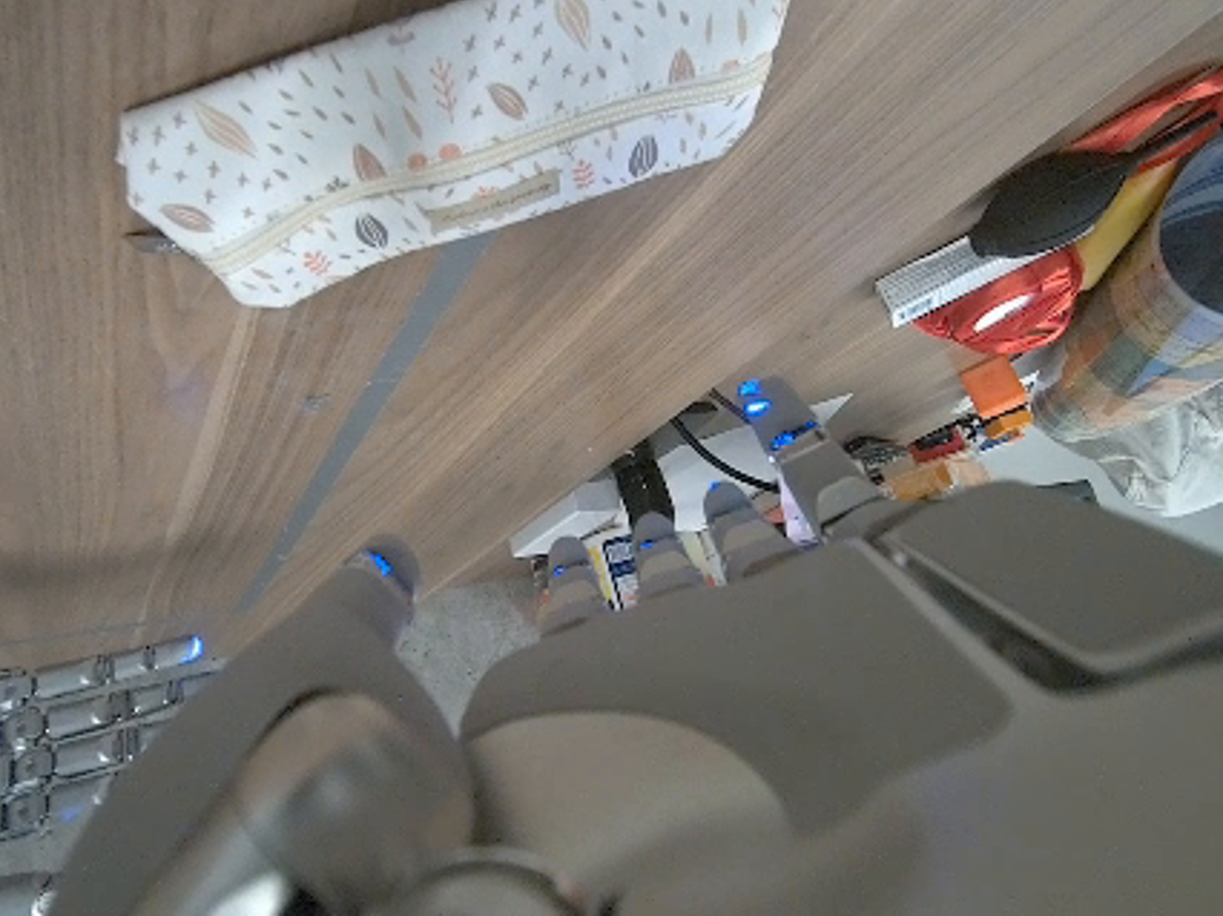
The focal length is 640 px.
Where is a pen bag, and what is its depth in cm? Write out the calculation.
Location: (457, 127)
Edges: (157, 225), (784, 10)
Apparent span = sqrt((784 - 157)**2 + (225 - 10)**2) = 663 px
Actual span ~ 20.1 cm
Distance = focal length * actual span / apparent span = 640 * 20.1 / 663 = 19.4 cm
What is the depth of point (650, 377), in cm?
45.2
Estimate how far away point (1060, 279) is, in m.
0.495
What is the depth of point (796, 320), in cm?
43.4
